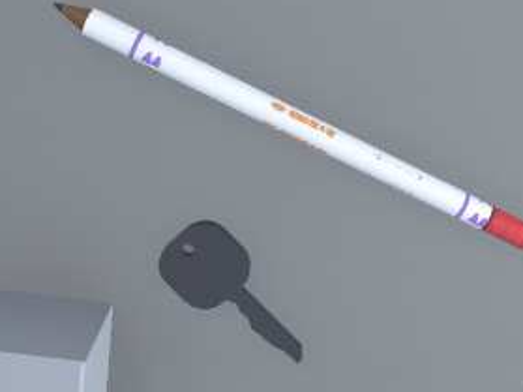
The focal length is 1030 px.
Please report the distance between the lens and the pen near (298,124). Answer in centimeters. Roughly 28.5 centimetres
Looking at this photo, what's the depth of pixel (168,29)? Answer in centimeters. Roughly 28.6 centimetres
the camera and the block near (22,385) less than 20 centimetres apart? Nope
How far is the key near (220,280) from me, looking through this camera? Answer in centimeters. Roughly 30.6 centimetres
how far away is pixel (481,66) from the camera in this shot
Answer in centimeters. Roughly 28.4 centimetres
